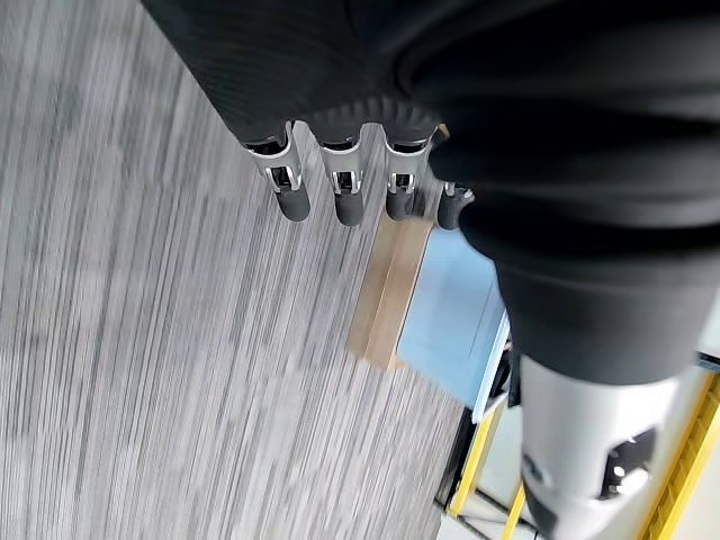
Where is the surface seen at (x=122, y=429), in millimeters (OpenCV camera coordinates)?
(-417, 236, 599)

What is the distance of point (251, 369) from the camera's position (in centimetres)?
76.5

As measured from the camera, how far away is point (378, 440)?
4.426 feet

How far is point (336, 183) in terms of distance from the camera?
166 millimetres

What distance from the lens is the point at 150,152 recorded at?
0.491 meters

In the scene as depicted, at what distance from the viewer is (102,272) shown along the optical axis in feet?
1.645

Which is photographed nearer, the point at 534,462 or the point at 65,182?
the point at 534,462

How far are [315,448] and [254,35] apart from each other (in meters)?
1.118

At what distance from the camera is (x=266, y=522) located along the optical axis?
39.24 inches

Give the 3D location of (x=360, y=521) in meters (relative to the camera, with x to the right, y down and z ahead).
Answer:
(-0.029, 0.924, 1.412)

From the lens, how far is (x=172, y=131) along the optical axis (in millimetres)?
501

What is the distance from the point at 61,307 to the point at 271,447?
1.945 feet

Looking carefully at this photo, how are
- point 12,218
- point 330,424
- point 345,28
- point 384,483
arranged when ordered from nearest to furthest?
1. point 345,28
2. point 12,218
3. point 330,424
4. point 384,483

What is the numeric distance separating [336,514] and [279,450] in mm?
552

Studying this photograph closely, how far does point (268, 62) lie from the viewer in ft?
0.250

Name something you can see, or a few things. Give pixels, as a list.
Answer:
- box (456,322)

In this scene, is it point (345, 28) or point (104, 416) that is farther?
point (104, 416)

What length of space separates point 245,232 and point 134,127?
0.223 metres
